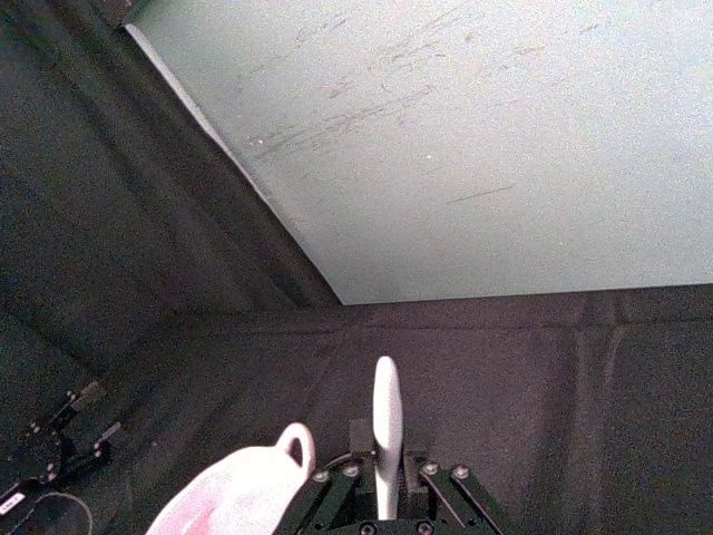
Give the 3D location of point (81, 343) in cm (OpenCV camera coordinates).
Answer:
(-53.2, 14.7, 84.6)

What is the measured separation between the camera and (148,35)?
801 millimetres

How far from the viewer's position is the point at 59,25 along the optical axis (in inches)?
29.57

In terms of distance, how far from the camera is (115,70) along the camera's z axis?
796 mm

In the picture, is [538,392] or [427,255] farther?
[427,255]

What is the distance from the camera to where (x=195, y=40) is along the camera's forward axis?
76.3cm

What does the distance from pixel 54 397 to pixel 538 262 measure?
920 millimetres

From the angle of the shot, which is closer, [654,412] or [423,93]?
[654,412]

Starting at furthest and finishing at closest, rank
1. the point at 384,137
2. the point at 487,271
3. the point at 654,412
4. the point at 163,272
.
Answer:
the point at 163,272 → the point at 487,271 → the point at 384,137 → the point at 654,412

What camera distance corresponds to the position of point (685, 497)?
0.786 feet

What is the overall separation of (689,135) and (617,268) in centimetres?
23.5

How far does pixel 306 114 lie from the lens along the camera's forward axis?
2.505ft

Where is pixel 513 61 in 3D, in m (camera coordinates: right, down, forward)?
(0.202, -0.266, 0.561)

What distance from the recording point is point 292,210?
3.153ft

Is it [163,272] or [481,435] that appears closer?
[481,435]

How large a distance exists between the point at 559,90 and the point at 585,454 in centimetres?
46.1

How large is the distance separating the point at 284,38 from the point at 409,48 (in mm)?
207

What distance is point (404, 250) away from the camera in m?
0.888

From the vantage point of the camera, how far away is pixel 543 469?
0.948ft

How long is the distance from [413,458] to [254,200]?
0.845m

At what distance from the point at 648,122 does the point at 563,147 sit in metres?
0.102

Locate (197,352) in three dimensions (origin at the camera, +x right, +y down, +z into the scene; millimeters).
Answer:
(-254, 136, 703)

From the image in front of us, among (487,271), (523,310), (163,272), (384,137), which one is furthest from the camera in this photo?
(163,272)
